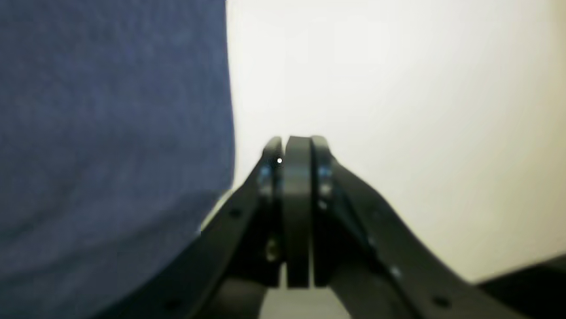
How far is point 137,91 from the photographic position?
0.574ft

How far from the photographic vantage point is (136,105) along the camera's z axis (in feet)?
0.575

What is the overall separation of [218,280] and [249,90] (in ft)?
0.434

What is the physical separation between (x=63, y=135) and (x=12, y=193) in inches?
1.26

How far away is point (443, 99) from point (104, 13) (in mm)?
177

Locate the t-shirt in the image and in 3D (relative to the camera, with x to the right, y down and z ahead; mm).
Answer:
(65, 101), at (-94, -25, 171)

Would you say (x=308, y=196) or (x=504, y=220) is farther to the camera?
(x=504, y=220)

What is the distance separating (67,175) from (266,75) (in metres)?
0.101

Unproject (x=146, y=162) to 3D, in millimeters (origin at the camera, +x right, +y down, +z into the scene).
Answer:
(-63, 1, 177)

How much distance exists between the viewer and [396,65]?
0.197 metres

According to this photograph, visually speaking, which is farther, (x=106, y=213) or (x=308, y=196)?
(x=106, y=213)

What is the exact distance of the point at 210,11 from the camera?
178 mm

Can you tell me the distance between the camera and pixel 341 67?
0.192 m

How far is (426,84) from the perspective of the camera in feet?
0.657

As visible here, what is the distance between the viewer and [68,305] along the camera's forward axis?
172mm

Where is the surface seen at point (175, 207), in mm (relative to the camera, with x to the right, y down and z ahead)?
(-51, 23, 179)

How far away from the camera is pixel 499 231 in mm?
210
